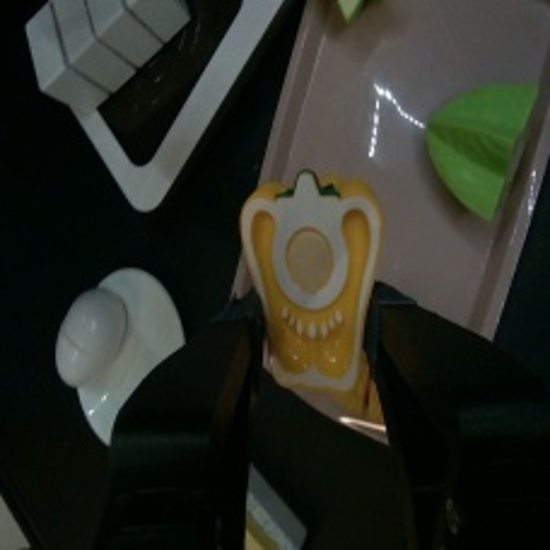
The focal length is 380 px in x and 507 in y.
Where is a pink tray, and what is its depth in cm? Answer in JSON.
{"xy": [360, 97], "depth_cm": 23.9}
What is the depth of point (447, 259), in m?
0.219
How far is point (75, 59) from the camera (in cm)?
25.6
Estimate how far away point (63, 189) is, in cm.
33.3
